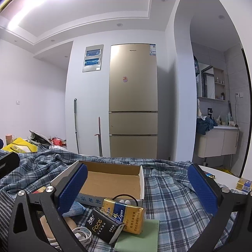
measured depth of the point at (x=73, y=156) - 0.49 meters
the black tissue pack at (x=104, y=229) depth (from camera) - 0.14 meters
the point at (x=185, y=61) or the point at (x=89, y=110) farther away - the point at (x=89, y=110)
